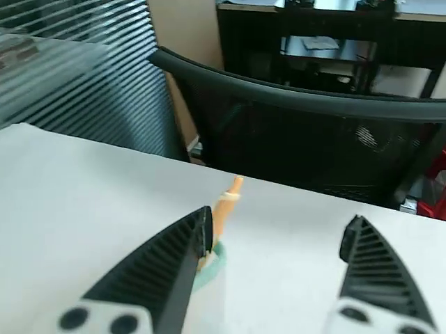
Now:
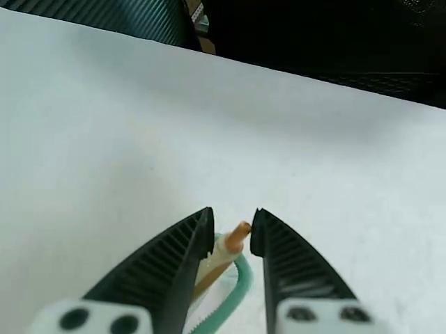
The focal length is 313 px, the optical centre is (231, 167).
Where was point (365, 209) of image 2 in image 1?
[330, 288]
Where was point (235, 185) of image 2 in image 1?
[218, 267]
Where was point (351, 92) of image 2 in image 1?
[310, 196]
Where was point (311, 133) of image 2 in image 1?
[281, 226]
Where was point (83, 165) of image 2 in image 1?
[88, 250]
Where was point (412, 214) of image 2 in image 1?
hidden
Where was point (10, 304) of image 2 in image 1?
out of view
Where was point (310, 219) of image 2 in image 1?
[283, 297]
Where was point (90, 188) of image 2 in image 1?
[92, 270]
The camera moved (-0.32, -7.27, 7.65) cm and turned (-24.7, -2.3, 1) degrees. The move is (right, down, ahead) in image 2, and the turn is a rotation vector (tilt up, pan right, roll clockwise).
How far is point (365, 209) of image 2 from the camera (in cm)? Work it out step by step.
Same point in image 1: (330, 288)
Lens distortion: small
With the camera's turn undone = (330, 288) rotated by (24.7, 2.3, -1) degrees = (338, 146)
Shift in y = 146 − 209 = -63 px
Pixels from centre = 146 − 167 = -21 px
Depth = (focal length × move down − pixels from centre × move ahead) ÷ shift = (313 × (-7.27) − (-21) × 7.65) ÷ (-63) = (-2275.51 − (-160.65)) ÷ (-63) = -2114.86 ÷ (-63) = 33.6 cm
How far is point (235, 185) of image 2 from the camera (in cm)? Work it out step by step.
Same point in image 1: (218, 267)
Lens distortion: small
With the camera's turn undone = (218, 267) rotated by (24.7, 2.3, -1) degrees = (232, 129)
Shift in y = 129 − 185 = -56 px
Pixels from centre = 129 − 167 = -38 px
Depth = (focal length × move down − pixels from centre × move ahead) ÷ shift = (313 × (-7.27) − (-38) × 7.65) ÷ (-56) = (-2275.51 − (-290.7)) ÷ (-56) = -1984.81 ÷ (-56) = 35.4 cm
